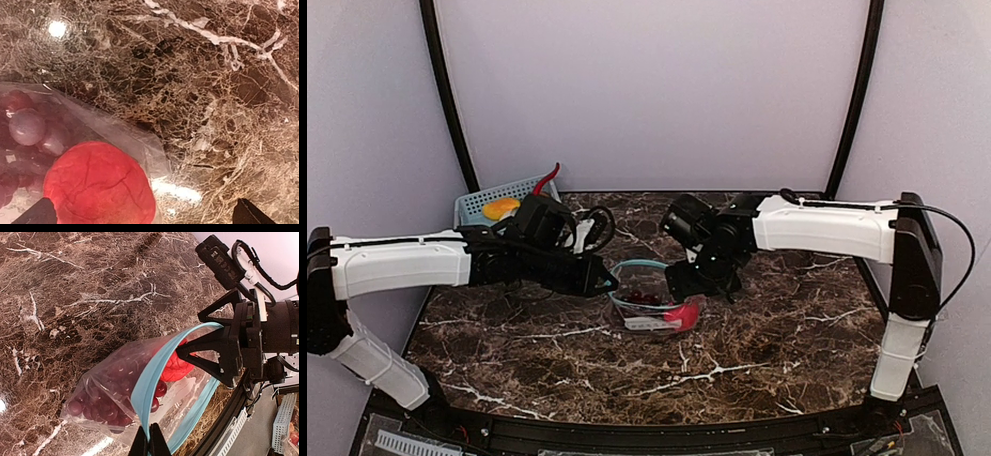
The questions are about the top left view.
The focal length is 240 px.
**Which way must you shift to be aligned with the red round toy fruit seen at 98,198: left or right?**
Left.

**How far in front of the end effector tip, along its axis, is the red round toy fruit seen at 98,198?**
2.0 cm.

